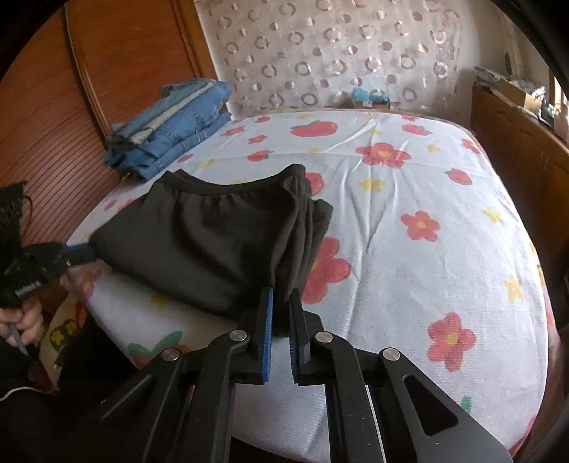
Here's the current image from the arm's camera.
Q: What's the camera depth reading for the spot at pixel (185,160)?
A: 35.7 cm.
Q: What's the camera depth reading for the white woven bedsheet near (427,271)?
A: 12.3 cm.
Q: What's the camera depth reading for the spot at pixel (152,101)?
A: 79.5 cm.
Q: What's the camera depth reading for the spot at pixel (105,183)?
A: 70.1 cm.
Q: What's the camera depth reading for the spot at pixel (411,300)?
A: 11.3 cm.
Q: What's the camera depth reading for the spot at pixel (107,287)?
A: 17.5 cm.
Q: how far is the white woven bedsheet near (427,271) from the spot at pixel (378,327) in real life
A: 5.4 cm.
